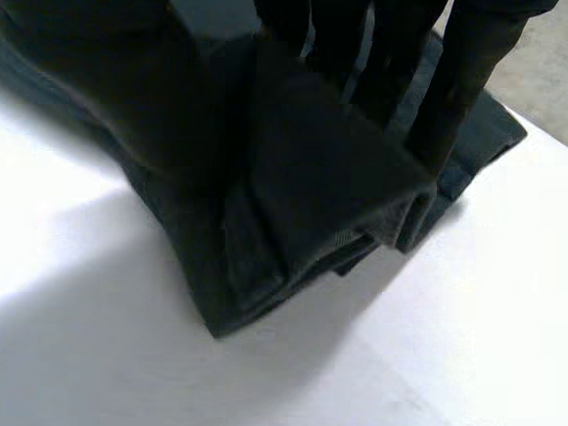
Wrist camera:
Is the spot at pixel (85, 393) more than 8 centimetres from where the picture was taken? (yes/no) Yes
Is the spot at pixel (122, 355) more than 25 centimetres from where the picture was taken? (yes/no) No
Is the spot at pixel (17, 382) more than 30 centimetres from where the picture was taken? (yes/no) No
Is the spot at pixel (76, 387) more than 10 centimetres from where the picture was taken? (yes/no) Yes
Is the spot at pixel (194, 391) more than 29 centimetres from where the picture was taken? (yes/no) No
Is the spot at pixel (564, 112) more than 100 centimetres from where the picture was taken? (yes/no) No
